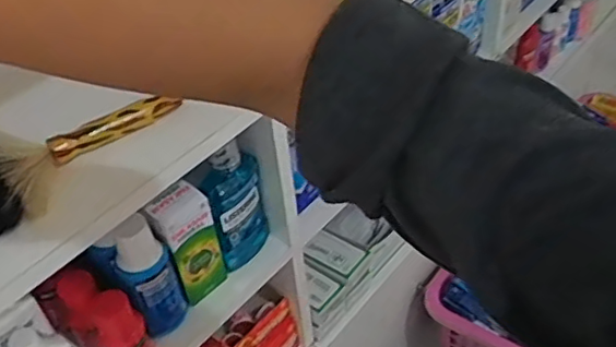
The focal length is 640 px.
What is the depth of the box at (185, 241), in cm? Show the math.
Endpoints: (166, 189), (216, 287)
Actual size: about 11.4 cm
Apparent size = sqrt((216 - 166)^2 + (287 - 189)^2) = 110 px
Depth = focal length * actual size / apparent size = 640 * 11.4 / 110 = 66.3 cm
